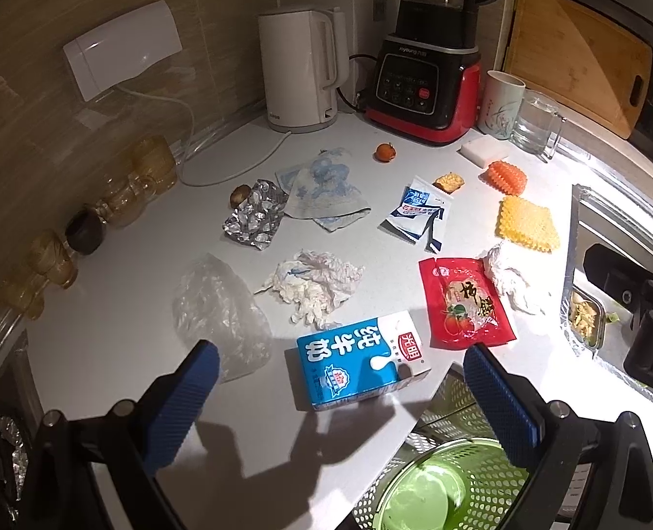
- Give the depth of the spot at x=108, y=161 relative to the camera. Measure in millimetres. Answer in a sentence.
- That's 406 mm.
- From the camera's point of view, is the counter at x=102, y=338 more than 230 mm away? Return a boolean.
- true
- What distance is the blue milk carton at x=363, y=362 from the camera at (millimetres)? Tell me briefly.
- 244 mm or so.
